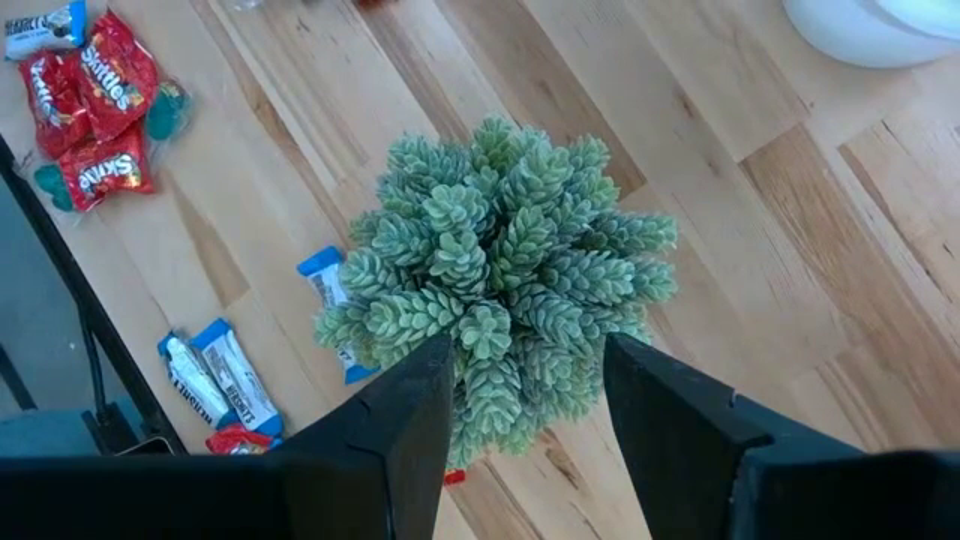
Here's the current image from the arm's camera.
> What is the position of the white cup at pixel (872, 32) in cm, measured from the camera along the axes x right, y down, z forward?
[16.1, -10.1, 20.4]
> Determine the vector, in cm, from the camera's origin to the red-wrapped candy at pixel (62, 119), with components along x right, y down, z forward.
[-32.9, -11.7, 37.0]
